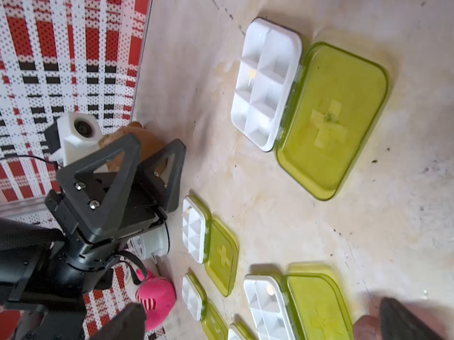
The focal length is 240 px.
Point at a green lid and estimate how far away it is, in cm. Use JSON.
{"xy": [341, 88], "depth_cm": 17.4}
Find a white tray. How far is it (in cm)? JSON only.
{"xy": [272, 48], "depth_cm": 19.6}
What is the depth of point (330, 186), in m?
0.198
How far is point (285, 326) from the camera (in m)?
0.255
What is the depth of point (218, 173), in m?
0.331
